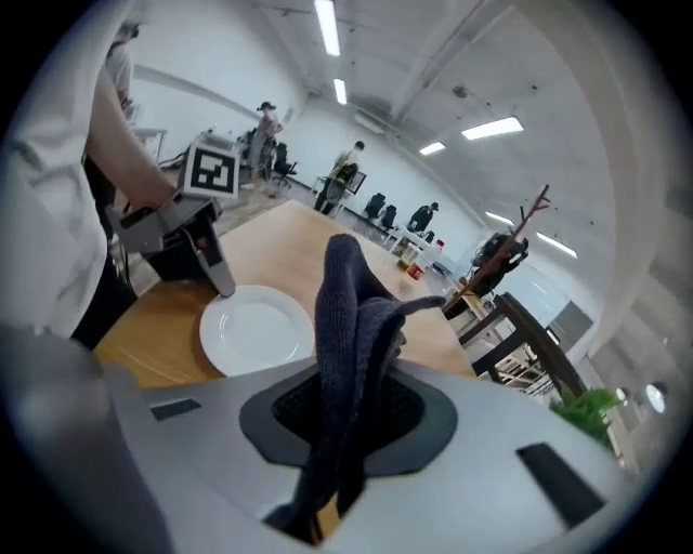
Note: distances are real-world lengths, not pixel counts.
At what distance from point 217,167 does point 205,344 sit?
20.5 cm

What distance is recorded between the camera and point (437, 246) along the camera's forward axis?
1.995ft

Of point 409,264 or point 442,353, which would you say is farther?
point 409,264

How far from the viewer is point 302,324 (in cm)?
24.7

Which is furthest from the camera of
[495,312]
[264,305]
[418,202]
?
[418,202]

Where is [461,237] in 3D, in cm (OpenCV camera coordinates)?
(413.7, -144.6, 534.3)

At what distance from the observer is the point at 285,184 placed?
430.9 centimetres

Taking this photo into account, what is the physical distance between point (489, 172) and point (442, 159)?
5.337 feet

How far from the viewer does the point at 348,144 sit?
13.909 ft

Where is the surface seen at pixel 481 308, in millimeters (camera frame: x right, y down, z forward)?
(1268, 316, 1331)

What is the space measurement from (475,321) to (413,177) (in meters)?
4.72

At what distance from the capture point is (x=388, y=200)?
17.244 feet

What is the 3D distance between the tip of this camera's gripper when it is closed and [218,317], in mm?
182

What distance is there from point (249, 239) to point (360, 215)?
18.137ft

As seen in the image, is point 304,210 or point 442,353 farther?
point 304,210

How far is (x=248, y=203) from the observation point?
2.21 meters

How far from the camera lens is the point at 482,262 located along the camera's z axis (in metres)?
0.86

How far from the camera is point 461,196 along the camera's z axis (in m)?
4.77

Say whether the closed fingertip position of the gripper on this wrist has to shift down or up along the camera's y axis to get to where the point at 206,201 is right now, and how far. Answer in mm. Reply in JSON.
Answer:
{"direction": "up", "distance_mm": 133}

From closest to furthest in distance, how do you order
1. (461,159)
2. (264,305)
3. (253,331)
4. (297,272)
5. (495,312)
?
1. (253,331)
2. (264,305)
3. (297,272)
4. (495,312)
5. (461,159)

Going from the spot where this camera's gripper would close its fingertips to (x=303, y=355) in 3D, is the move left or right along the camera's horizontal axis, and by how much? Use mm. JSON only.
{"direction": "left", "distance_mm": 58}

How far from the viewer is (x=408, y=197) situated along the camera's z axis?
201.85 inches

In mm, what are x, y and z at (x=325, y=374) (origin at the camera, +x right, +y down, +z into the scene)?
(-12, 49, 74)

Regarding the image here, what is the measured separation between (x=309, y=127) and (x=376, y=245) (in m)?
5.48

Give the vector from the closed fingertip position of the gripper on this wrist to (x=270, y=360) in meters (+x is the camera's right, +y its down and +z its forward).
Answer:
(-0.095, 0.054, 0.077)

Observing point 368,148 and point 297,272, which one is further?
point 368,148

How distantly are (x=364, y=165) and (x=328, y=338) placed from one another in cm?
584.3
